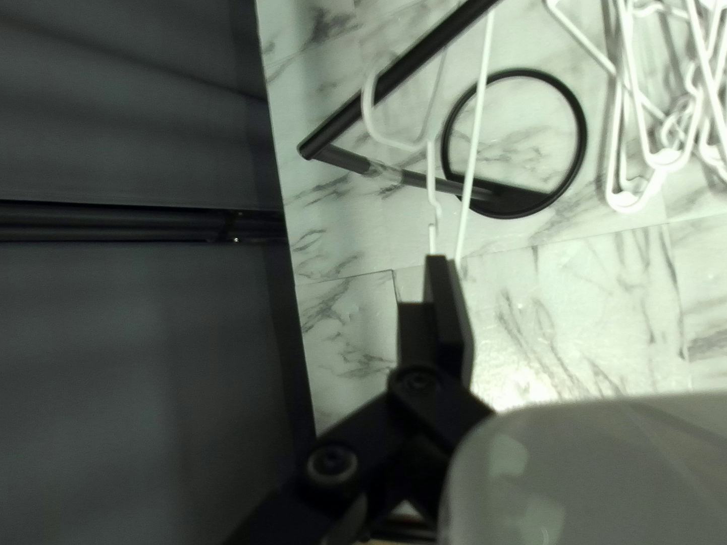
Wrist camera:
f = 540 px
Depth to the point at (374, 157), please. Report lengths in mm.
approx. 698mm

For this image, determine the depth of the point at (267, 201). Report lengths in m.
approx. 0.913m

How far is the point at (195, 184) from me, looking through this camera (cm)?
approx. 79.4cm

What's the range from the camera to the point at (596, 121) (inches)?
approx. 21.9in

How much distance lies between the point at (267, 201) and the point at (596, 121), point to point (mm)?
approx. 529mm

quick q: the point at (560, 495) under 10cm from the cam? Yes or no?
yes

